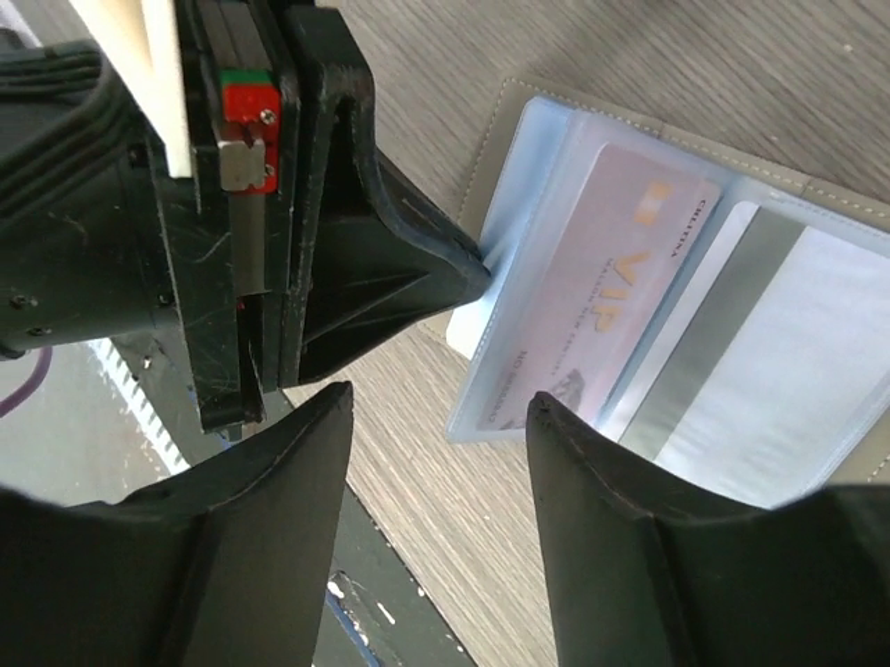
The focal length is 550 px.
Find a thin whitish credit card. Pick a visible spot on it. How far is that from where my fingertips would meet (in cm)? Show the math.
Where the fingertips would meet: pixel (436, 398), depth ≈ 14.9 cm
Thin whitish credit card: pixel (641, 211), depth ≈ 16.8 cm
Ahead = object depth − fingertip depth = 16.8 − 14.9 = 1.9 cm
Right of the fingertips ≈ 6.3 cm
Down from the fingertips ≈ -5.5 cm
Distance = √(ahead² + right² + down²) = √(1.9² + 6.3² + (-5.5)²) = 8.6 cm
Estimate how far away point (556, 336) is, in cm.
18.7
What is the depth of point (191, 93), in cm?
7.3
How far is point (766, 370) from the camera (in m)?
0.157
